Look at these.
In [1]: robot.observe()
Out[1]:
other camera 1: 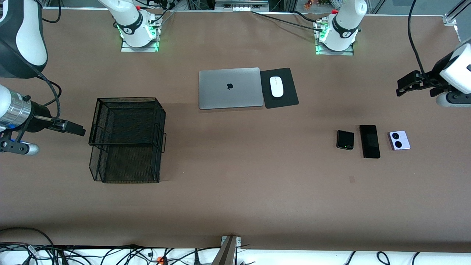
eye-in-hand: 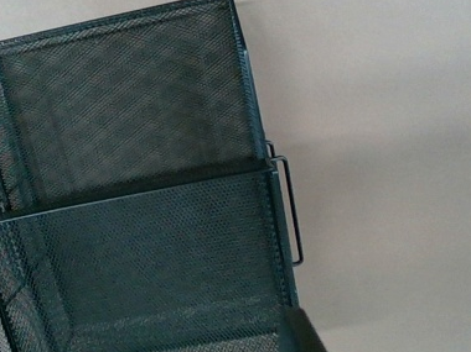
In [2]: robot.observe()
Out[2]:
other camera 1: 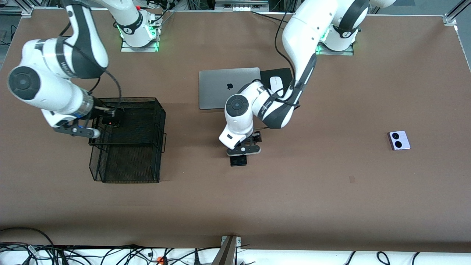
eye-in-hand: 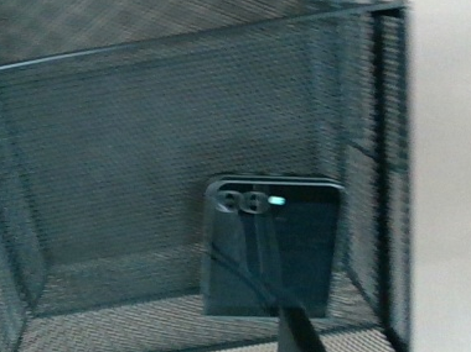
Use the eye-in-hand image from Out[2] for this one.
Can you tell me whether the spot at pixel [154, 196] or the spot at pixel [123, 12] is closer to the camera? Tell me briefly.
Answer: The spot at pixel [123, 12] is closer.
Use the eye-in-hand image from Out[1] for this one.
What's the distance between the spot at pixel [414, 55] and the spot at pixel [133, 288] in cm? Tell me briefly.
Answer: It comes to 38.1 cm.
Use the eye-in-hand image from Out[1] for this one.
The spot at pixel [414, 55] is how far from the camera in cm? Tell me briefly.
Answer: Close to 49.1 cm.
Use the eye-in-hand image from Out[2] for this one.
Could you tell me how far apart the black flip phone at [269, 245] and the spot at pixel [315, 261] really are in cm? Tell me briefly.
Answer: 2.7 cm or so.
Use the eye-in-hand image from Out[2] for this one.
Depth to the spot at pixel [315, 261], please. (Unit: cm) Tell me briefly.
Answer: 27.0 cm, roughly.
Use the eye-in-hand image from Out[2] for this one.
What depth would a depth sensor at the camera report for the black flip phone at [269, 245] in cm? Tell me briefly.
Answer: The black flip phone at [269, 245] sits about 26.3 cm away.
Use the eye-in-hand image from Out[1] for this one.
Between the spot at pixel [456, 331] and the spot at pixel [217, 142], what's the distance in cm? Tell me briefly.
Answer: Around 34.7 cm.
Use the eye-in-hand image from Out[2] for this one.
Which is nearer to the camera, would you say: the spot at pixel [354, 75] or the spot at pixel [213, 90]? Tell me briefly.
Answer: The spot at pixel [354, 75], I think.
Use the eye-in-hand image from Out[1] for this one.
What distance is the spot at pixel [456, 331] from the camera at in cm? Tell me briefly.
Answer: Looks like 58.1 cm.
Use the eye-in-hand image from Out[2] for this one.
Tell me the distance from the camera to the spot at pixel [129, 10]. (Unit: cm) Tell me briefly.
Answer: It's roughly 33.6 cm from the lens.
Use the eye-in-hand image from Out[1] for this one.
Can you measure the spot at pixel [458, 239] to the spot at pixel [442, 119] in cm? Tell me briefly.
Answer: The distance is about 13.5 cm.
